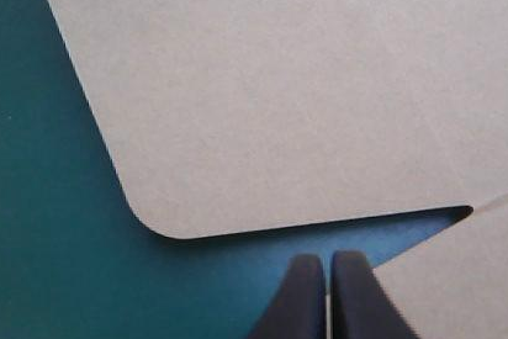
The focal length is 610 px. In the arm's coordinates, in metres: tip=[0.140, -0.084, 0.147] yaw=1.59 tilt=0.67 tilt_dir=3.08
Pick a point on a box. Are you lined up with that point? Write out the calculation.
Box: at (402, 59)
Where the gripper would land if lowered straight down: (312, 311)
Error right in the picture ≈ 0.035 m
Error up in the picture ≈ 0.087 m
Picture right, in the arm's axes = (cos(yaw), sin(yaw)) = (cos(1.59), sin(1.59)) = (-0.019, 1.000)
Picture up, in the arm's axes = (-sin(yaw), cos(yaw)) = (-1.000, -0.019)
Move = error right × picture right + error up × picture up = 0.035 × (-0.019, 1.000) + 0.087 × (-1.000, -0.019) = (-0.088, 0.033) m
Goal = tip + move = (0.140, -0.084) + (-0.088, 0.033) = (0.052, -0.051) m
Distance to move = √((-0.088)² + 0.033²) = 0.094 m
Lined up (within 0.02 m)? 0.094 ≥ 0.02, so no
